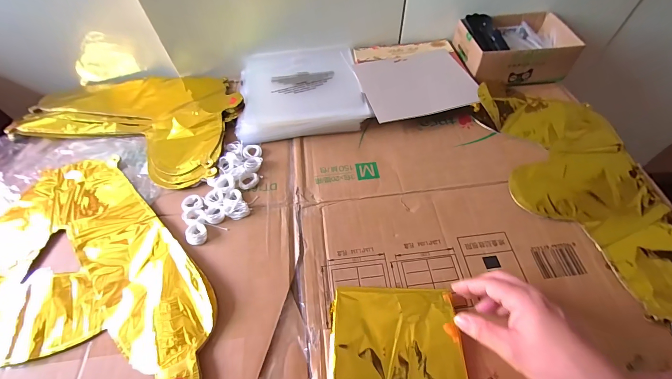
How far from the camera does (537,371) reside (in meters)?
0.243

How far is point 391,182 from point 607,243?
28.3cm

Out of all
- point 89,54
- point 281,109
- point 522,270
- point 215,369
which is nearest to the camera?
point 215,369

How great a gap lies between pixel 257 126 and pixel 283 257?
224 millimetres

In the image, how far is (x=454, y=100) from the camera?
0.505 meters

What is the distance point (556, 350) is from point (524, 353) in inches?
0.94

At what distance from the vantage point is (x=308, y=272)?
1.238 ft

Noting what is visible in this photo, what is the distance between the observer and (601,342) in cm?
32.8

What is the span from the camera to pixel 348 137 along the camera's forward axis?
1.656ft

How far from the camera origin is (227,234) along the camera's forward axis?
0.411 meters

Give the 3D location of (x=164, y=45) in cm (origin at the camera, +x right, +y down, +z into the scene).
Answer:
(-33.0, -27.8, 57.5)

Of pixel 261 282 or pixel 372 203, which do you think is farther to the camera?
pixel 372 203

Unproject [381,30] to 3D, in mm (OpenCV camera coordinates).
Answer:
(99, -347, 651)

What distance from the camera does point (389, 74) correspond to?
1.822 ft

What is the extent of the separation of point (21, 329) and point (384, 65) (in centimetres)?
65.7

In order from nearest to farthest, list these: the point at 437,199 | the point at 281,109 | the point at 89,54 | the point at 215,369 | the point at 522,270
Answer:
the point at 215,369 → the point at 522,270 → the point at 437,199 → the point at 281,109 → the point at 89,54

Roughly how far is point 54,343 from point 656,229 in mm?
752

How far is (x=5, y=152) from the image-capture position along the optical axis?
0.523 m

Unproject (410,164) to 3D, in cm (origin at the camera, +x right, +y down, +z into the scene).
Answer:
(11.6, -3.9, 46.8)

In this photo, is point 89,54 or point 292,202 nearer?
point 292,202

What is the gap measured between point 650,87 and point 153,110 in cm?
144.1

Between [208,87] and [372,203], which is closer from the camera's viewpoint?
[372,203]

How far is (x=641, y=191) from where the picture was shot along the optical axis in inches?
16.61
